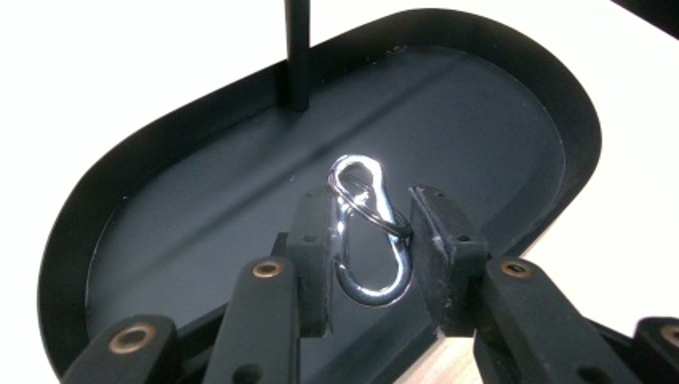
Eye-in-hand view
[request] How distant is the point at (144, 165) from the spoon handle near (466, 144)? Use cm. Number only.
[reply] not in the image
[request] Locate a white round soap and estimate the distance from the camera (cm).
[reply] not visible
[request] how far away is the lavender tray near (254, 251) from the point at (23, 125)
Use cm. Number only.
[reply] not visible
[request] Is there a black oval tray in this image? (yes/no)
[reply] yes
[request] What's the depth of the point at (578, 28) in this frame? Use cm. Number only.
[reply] 29.7
